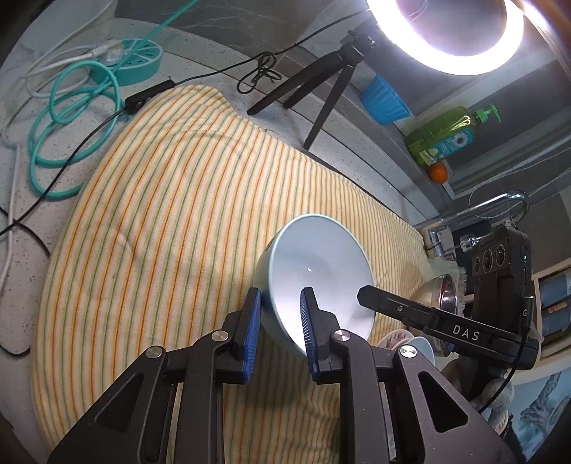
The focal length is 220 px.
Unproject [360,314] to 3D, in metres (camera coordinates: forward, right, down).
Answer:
(0.169, 0.067, 0.066)

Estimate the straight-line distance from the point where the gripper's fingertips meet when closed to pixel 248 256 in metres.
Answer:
0.07

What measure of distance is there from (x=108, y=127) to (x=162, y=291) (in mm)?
190

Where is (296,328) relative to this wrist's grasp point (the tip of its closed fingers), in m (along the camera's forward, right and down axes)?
(0.016, 0.011, 0.031)

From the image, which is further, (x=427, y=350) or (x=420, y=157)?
(x=420, y=157)

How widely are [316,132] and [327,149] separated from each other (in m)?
0.08

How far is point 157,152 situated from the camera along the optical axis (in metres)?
0.16

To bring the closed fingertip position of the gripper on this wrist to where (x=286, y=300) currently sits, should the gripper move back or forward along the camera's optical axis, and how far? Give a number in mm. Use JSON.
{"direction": "forward", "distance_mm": 25}

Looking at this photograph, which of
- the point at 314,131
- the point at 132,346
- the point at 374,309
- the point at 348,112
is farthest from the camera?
the point at 348,112

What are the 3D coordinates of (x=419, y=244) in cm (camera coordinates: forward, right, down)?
(42.0, 30.8, 1.8)

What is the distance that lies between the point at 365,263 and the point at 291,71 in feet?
1.11

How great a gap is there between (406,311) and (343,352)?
9.8cm

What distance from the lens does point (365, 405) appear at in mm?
44

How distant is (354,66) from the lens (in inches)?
8.33

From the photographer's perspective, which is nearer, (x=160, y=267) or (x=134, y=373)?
(x=134, y=373)

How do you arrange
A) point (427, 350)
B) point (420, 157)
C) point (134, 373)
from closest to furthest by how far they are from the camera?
point (134, 373) < point (427, 350) < point (420, 157)

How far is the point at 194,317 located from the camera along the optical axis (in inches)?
5.85

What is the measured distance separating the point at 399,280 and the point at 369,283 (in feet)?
0.62

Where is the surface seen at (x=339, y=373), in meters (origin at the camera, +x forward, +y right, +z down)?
(0.065, 0.021, 0.049)

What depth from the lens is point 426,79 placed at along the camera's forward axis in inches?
13.42

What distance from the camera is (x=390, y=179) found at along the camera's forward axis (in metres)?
0.49

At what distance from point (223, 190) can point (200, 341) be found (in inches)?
5.84

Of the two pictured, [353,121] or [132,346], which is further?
[353,121]

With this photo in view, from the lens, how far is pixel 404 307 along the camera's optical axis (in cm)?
14.1

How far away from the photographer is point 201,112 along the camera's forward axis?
8.14 inches

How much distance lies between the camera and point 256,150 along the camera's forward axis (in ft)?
0.77

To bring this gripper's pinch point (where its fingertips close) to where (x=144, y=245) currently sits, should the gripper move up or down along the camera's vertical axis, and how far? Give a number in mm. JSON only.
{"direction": "up", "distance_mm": 28}
